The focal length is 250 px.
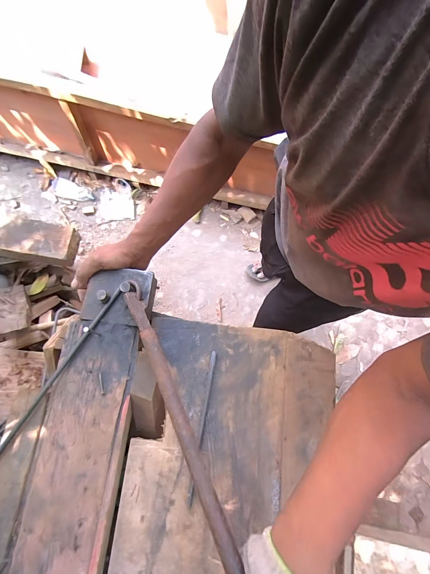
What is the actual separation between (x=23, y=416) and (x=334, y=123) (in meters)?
0.500

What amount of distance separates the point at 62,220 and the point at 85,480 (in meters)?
1.316

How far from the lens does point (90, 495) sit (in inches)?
13.53

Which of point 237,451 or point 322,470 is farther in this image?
point 237,451

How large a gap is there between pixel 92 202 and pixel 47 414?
125.0 cm

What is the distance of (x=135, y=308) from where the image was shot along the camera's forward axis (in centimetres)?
37.9

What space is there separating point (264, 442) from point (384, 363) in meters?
0.222

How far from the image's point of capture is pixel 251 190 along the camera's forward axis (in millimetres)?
1261

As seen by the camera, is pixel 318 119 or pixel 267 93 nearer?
pixel 318 119

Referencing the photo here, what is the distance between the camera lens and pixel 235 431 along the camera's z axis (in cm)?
41.0

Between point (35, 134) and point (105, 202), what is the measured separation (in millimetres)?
428

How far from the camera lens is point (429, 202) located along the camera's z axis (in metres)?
0.184

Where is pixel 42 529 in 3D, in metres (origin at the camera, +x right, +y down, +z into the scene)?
(-0.222, 0.313, 0.332)

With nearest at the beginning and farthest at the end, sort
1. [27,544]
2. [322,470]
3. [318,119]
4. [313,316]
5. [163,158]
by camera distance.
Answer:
[318,119] < [322,470] < [27,544] < [313,316] < [163,158]

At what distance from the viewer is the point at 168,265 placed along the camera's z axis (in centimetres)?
124.8

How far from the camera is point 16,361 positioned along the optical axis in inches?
28.98

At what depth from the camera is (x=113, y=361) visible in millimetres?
386

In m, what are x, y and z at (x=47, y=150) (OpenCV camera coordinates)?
(-0.865, -0.704, 1.305)

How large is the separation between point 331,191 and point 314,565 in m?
0.365

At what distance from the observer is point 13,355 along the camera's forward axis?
73.6cm

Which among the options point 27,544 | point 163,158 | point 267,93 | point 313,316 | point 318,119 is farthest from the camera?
point 163,158

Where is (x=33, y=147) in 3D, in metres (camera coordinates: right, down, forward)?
(-0.931, -0.714, 1.299)

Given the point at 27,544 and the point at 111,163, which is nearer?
the point at 27,544
